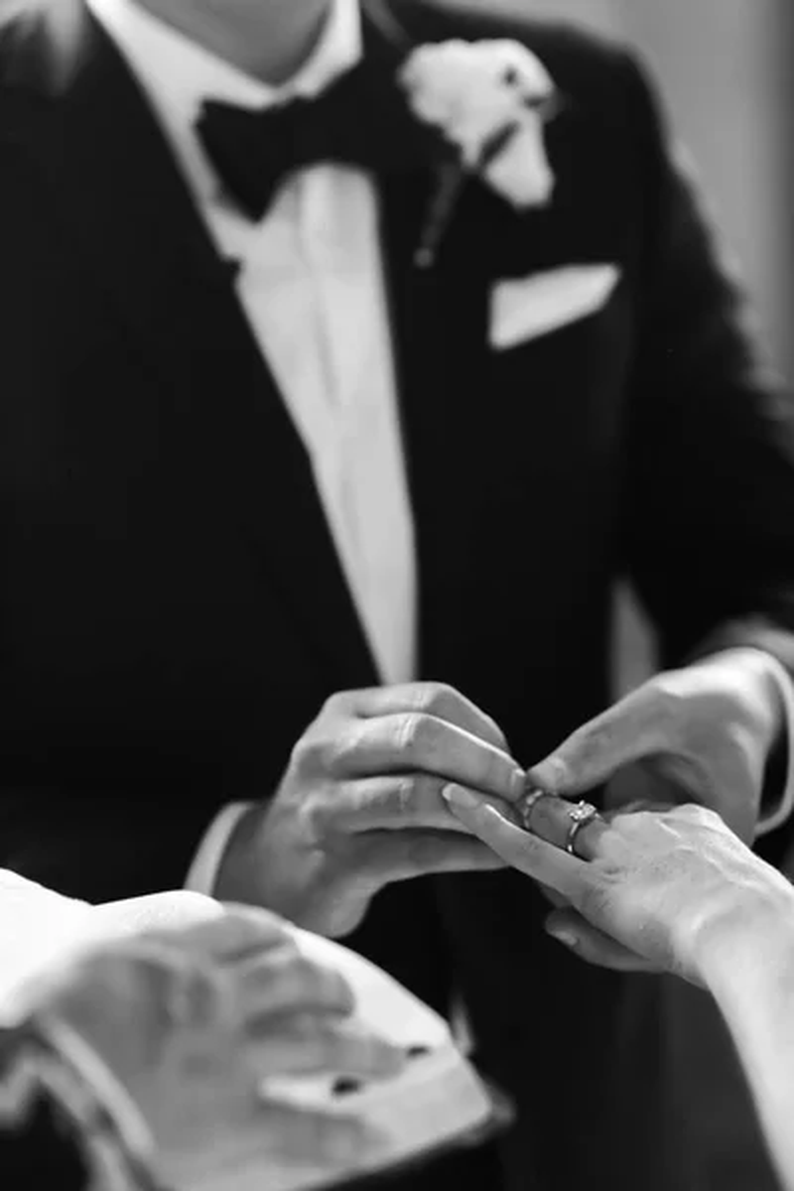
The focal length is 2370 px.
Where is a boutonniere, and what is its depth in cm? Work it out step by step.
Location: (483, 126)
Edge pixels: (429, 266), (483, 42)
Size in pixels = √((483 − 429)² + (266 − 42)²) = 230 px
Real size ≈ 12.2 cm
Distance = focal length × real size / size in pixels = 2370 × 12.2 / 230 = 125.7 cm
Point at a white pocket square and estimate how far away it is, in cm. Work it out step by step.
Location: (548, 302)
Edge pixels: (491, 326), (620, 272)
Size in pixels = √((620 − 491)² + (326 − 272)²) = 140 px
Real size ≈ 7.3 cm
Distance = focal length × real size / size in pixels = 2370 × 7.3 / 140 = 123.6 cm
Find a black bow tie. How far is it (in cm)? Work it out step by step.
Location: (316, 135)
Edge pixels: (209, 155), (427, 126)
Size in pixels = √((427 − 209)² + (155 − 126)²) = 220 px
Real size ≈ 11.1 cm
Distance = focal length × real size / size in pixels = 2370 × 11.1 / 220 = 119.6 cm
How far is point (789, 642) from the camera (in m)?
1.185
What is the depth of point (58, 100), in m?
1.121
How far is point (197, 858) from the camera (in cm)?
106.0
